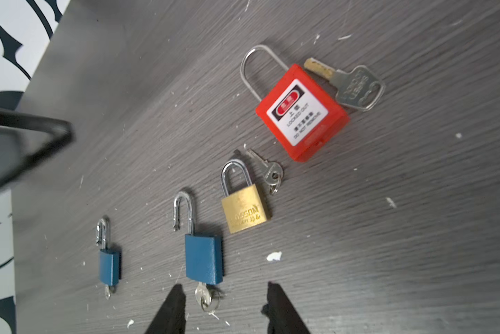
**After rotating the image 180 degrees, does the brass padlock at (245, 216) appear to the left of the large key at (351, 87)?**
no

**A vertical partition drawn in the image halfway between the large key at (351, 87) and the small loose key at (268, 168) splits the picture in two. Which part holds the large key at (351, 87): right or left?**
right

